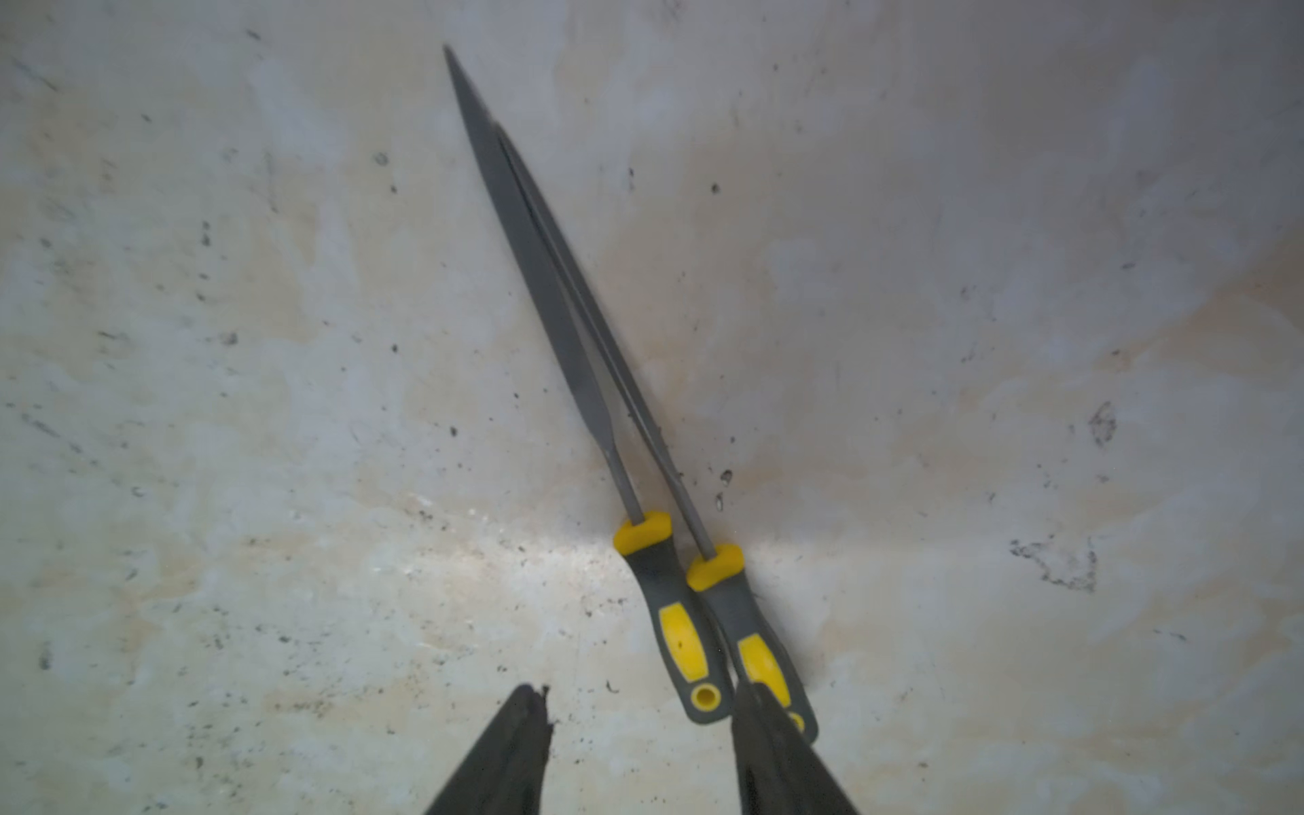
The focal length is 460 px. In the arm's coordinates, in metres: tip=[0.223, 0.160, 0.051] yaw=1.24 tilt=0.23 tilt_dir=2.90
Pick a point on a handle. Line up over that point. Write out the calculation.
Handle: pixel (685, 635)
Going straight down, the gripper lands at: (648, 592)
Gap right in the picture ≈ 0.011 m
Gap up in the picture ≈ -0.012 m
Picture right, in the arm's axes = (cos(yaw), sin(yaw)) = (cos(1.24), sin(1.24)) = (0.325, 0.946)
Picture up, in the arm's axes = (-sin(yaw), cos(yaw)) = (-0.946, 0.325)
Move = gap right × picture right + gap up × picture up = 0.011 × (0.325, 0.946) + (-0.012) × (-0.946, 0.325) = (0.015, 0.007) m
Target = tip + move = (0.223, 0.160) + (0.015, 0.007) = (0.238, 0.167) m
Distance to move = √(0.015² + 0.007²) = 0.017 m
Lined up before moving (within 0.02 m)? 0.017 < 0.02, so yes
